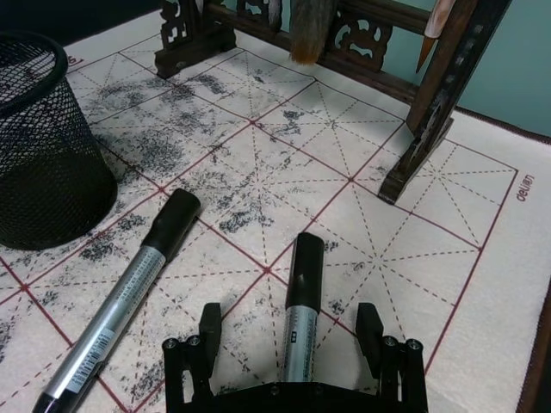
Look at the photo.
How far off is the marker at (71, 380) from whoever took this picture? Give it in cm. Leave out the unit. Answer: 15.4
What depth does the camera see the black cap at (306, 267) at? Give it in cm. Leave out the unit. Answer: 19.0
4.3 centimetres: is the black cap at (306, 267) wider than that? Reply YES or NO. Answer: NO.
